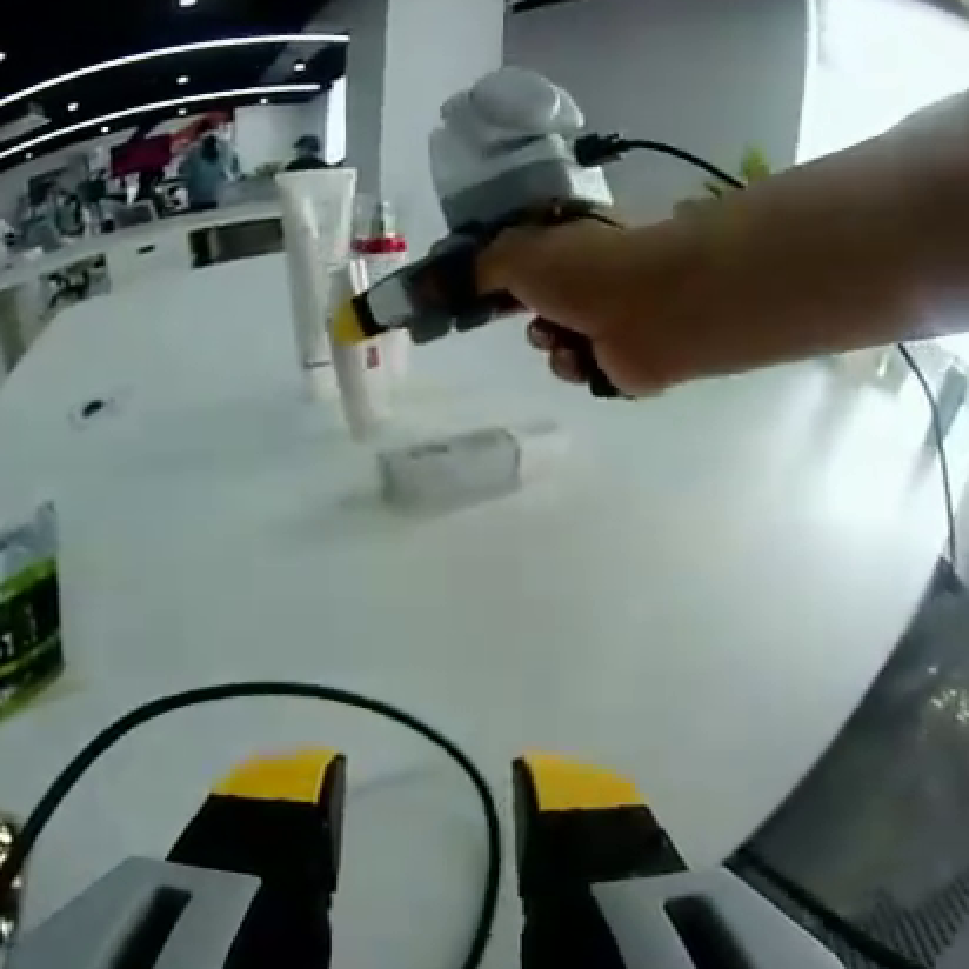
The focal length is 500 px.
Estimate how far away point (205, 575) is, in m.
0.243
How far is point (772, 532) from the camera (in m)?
0.289
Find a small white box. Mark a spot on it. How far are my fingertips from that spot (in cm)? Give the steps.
Where the fingertips would meet: at (422, 722), depth ≈ 12.4 cm
Small white box: at (448, 469), depth ≈ 28.2 cm
Ahead = object depth - fingertip depth = 28.2 - 12.4 = 15.8 cm
Right of the fingertips ≈ 1.2 cm
Down from the fingertips ≈ -8.5 cm
Straight-line distance = √(ahead² + right² + down²) = √(15.8² + 1.2² + (-8.5)²) = 18.0 cm
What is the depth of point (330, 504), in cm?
28.9
